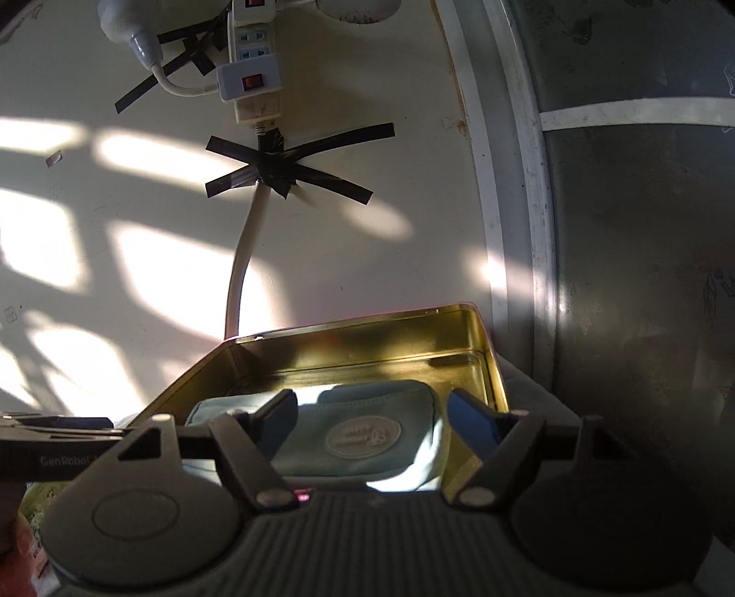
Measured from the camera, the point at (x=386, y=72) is 33.3 cm away.
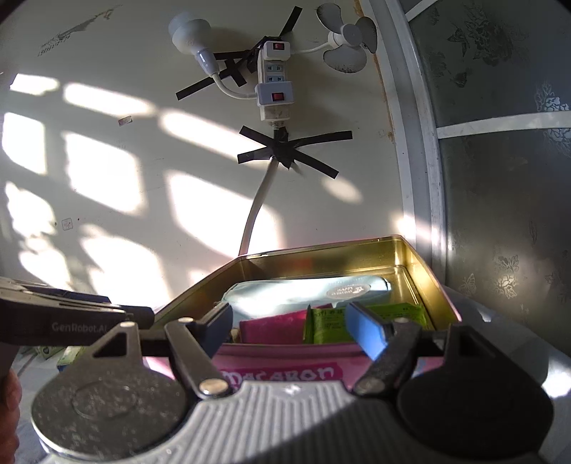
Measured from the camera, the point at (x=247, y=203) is 48.4 cm away.
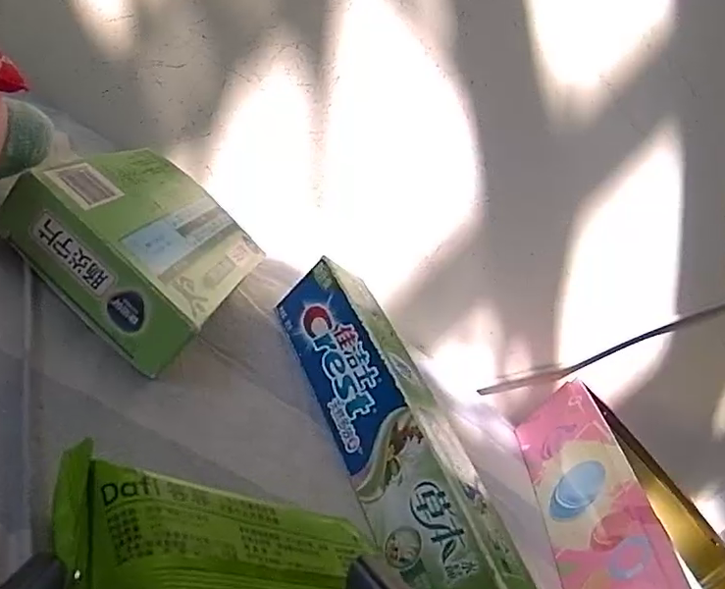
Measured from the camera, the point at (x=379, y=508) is 26.4 cm away.
